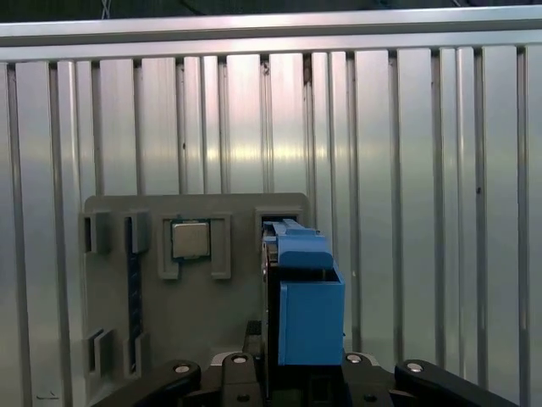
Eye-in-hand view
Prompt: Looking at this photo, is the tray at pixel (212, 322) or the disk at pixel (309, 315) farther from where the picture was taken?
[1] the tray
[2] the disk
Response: [1] the tray

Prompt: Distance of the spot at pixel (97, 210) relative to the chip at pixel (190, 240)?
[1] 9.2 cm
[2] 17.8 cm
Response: [1] 9.2 cm

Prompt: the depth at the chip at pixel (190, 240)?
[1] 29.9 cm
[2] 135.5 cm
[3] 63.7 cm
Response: [1] 29.9 cm

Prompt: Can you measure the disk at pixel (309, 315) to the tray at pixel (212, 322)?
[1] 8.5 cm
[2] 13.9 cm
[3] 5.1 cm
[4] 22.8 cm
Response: [4] 22.8 cm

